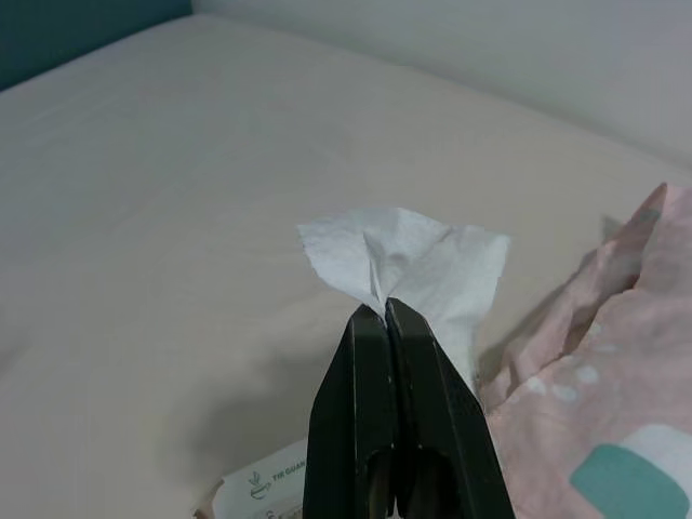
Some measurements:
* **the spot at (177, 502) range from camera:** 30.3 cm.
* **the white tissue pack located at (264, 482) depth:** 28.2 cm.
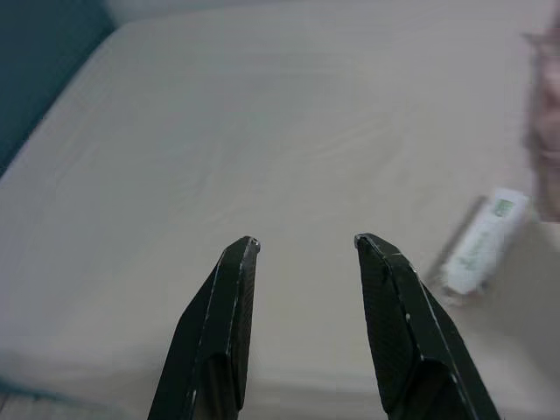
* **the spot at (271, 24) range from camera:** 78.2 cm.
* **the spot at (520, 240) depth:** 36.5 cm.
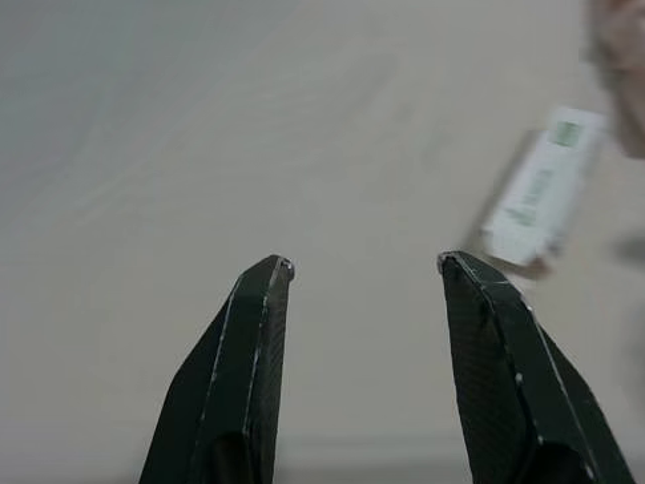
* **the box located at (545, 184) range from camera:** 30.8 cm.
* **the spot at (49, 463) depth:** 27.4 cm.
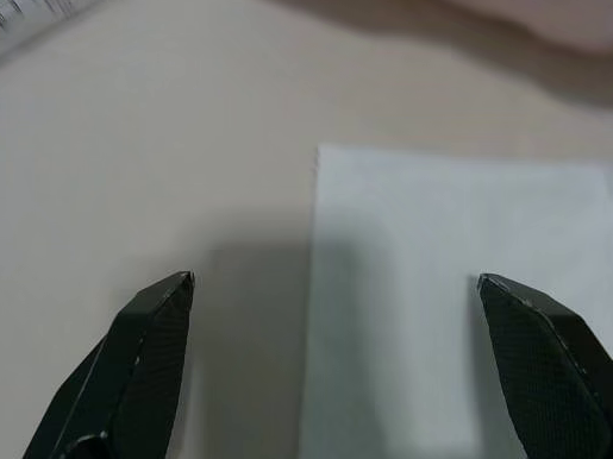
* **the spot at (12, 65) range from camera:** 16.6 cm.
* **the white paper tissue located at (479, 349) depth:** 11.6 cm.
